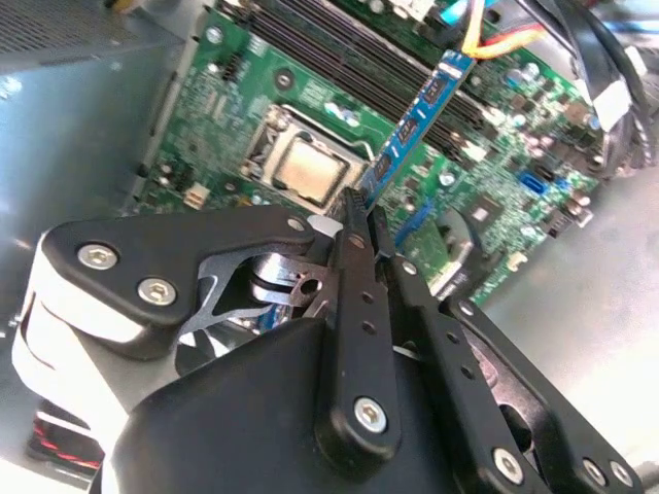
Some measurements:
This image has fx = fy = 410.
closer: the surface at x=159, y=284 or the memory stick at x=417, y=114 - the surface at x=159, y=284
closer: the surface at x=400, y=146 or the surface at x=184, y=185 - the surface at x=400, y=146
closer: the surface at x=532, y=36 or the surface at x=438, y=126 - the surface at x=532, y=36
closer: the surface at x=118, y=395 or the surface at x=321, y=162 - the surface at x=118, y=395
